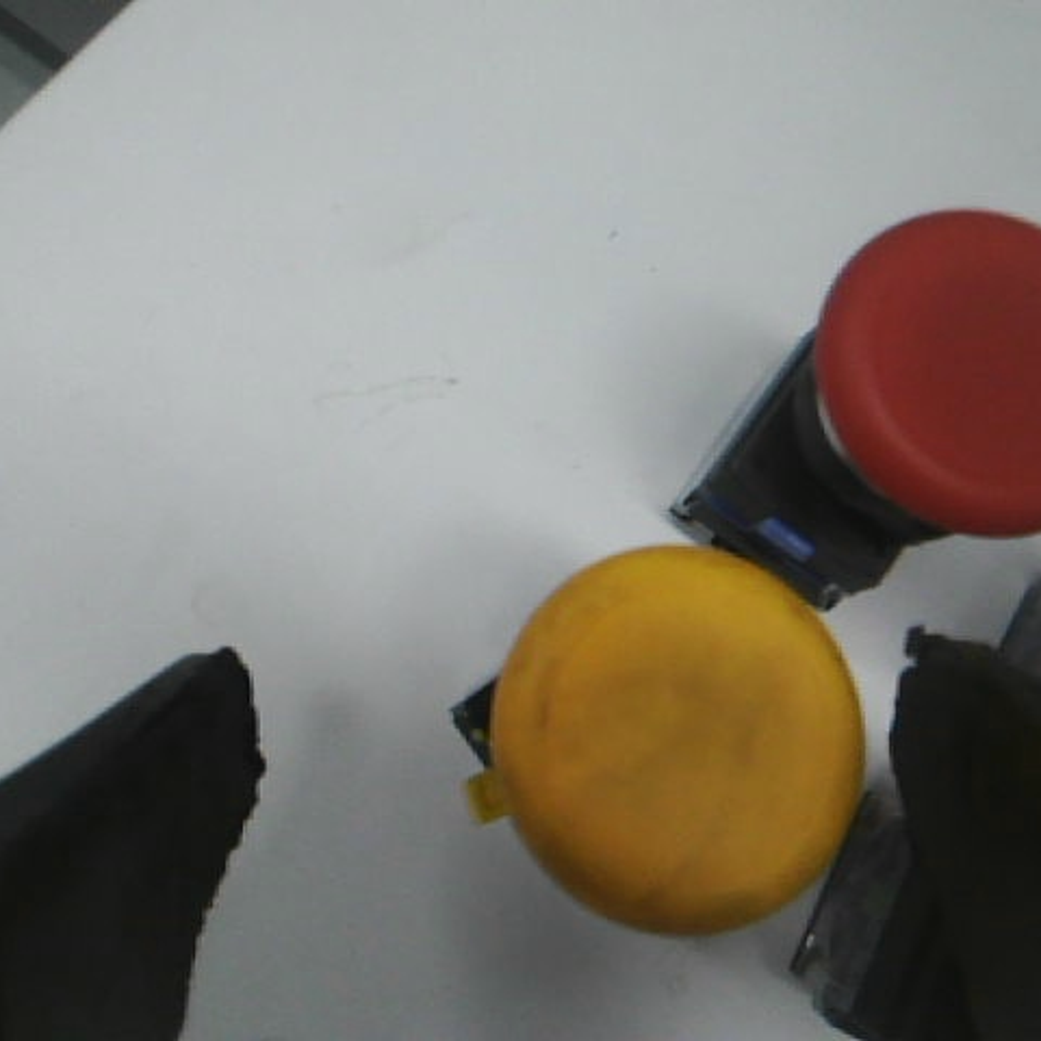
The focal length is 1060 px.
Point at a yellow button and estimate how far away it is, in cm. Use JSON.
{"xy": [675, 731], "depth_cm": 10.6}
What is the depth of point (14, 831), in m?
0.074
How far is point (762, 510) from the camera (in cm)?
15.6
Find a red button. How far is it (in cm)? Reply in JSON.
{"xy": [979, 363], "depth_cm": 11.9}
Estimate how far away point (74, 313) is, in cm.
18.2
